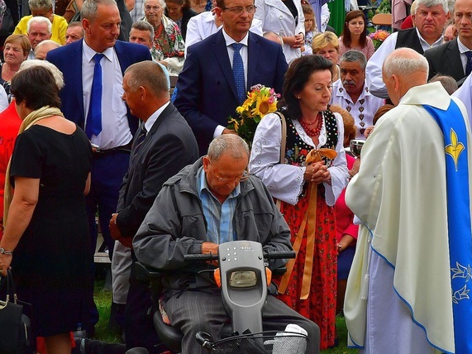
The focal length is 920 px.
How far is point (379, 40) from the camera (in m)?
11.594
